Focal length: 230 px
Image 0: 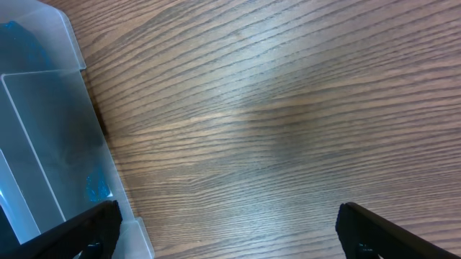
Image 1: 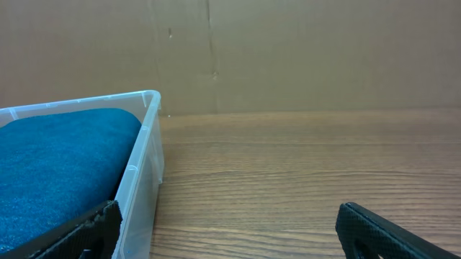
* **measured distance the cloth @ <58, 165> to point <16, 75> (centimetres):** 65.5
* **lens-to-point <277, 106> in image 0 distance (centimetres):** 24.8
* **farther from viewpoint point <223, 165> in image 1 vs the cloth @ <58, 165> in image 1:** point <223, 165> in image 1
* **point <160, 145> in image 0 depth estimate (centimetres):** 28.6
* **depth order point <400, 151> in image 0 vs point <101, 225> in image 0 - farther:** point <400, 151> in image 0
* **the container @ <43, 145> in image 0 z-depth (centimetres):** 22.5
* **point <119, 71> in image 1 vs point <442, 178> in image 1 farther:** point <119, 71> in image 1
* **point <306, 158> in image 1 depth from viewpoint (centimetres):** 42.4
